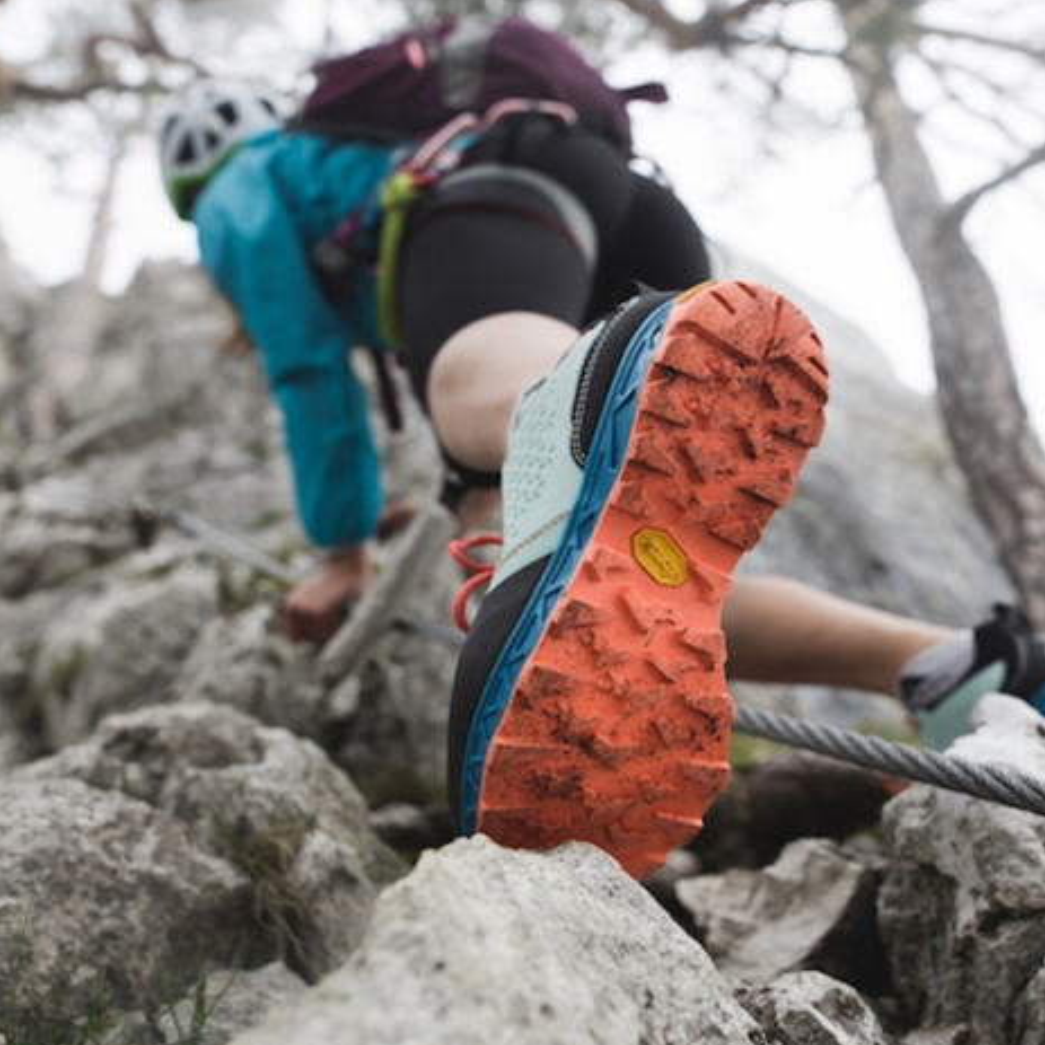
point 572,630 depth value ... 81 cm
sensor-to-purple backpack distance ... 135 cm
the white climbing helmet z-depth ... 160 cm
straight-line distance the jacket sleeve at 296,350 to the white climbing helmet at 208,134 ... 40 cm
how much farther point 199,125 is than point 596,416 ... 73 cm
